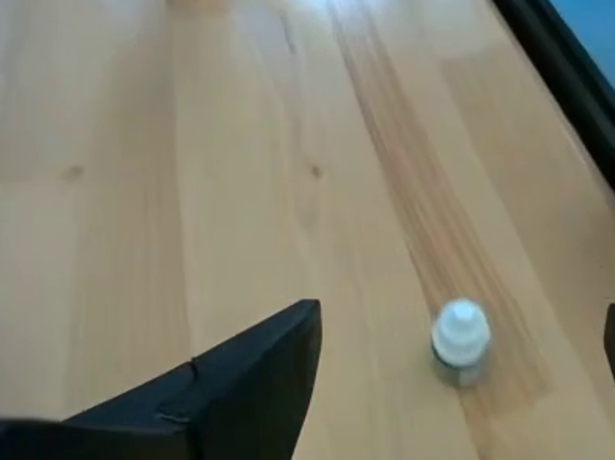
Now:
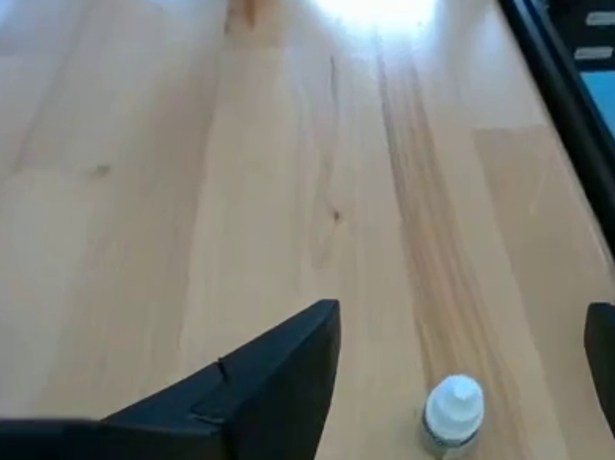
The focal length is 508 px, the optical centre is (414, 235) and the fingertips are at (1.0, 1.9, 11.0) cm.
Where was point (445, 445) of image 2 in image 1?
[457, 370]
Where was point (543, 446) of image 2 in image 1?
[552, 354]
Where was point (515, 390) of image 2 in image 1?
[516, 305]
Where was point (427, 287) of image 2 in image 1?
[417, 224]
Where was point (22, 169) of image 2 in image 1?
out of view
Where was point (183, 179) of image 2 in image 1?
[157, 165]
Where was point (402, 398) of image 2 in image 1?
[413, 334]
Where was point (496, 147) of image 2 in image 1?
[464, 73]
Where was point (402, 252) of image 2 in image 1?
[387, 195]
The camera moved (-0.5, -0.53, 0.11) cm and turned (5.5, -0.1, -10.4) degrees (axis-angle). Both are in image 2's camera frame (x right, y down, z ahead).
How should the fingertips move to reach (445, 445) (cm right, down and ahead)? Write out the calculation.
Match in image 1: (457, 370)
Lens distortion: small
Without the rotation = (457, 370) rotated by (-5.5, 0.1, 10.4) degrees = (429, 429)
Shift in x = 429 - 445 = -16 px
Pixels from centre = 429 - 414 = 15 px
Depth = (focal length * move right - pixels from centre * move ahead) / shift = (508 * (-0.5) - 15 * 0.11) / (-16) = (-254 - 1.65) / (-16) = -255.65 / (-16) = 16.0 cm
Right of the camera = (x - centre x) * depth / focal length = (445 - 414) * 16.0 / 508 = 1.0 cm
Down from the camera = (y - centre y) * depth / focal length = (445 - 235) * 16.0 / 508 = 6.6 cm
Offset = (right, down, depth) - fingertips = (1.0, 6.6, 16.0) - (1.0, 1.9, 11.0) = (0.0, 4.7, 5.0) cm
Would closing now pinch that exact spot? no
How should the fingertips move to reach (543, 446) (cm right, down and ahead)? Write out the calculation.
Match in image 1: (552, 354)
Lens distortion: small
Without the rotation = (552, 354) rotated by (-5.5, 0.1, 10.4) degrees = (528, 431)
Shift in x = 528 - 543 = -15 px
Pixels from centre = 528 - 414 = 114 px
Depth = (focal length * move right - pixels from centre * move ahead) / shift = (508 * (-0.5) - 114 * 0.11) / (-15) = (-254 - 12.54) / (-15) = -266.54 / (-15) = 17.8 cm
Right of the camera = (x - centre x) * depth / focal length = (543 - 414) * 17.8 / 508 = 4.5 cm
Down from the camera = (y - centre y) * depth / focal length = (446 - 235) * 17.8 / 508 = 7.4 cm
Offset = (right, down, depth) - fingertips = (4.5, 7.4, 17.8) - (1.0, 1.9, 11.0) = (3.5, 5.5, 6.8) cm
Would closing now pinch that exact spot? no
